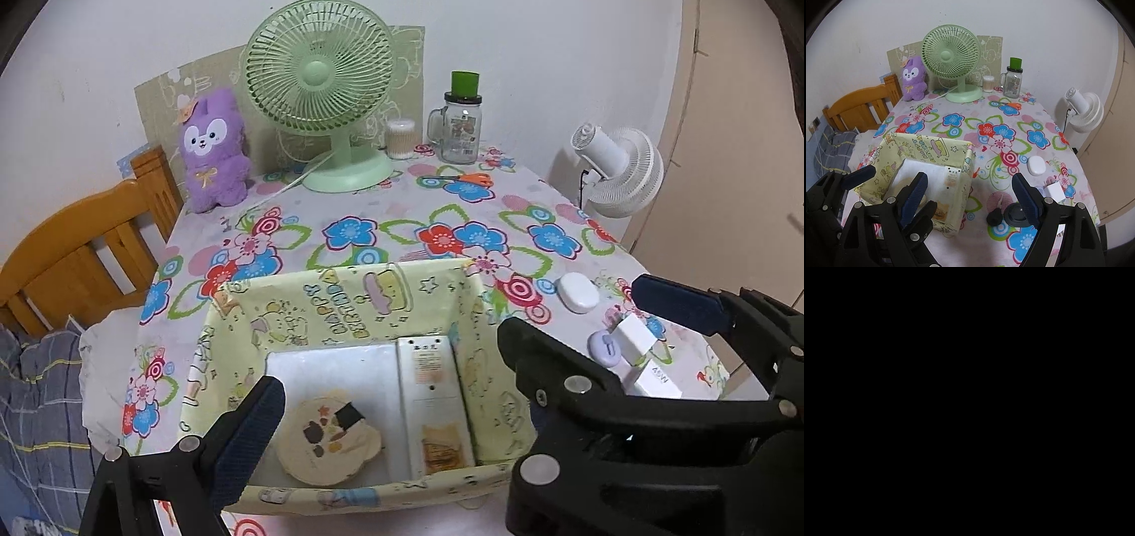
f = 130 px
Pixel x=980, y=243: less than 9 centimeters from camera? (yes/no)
no
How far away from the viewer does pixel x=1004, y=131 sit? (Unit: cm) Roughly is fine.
38
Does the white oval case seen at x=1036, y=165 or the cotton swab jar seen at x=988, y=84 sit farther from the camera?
cotton swab jar
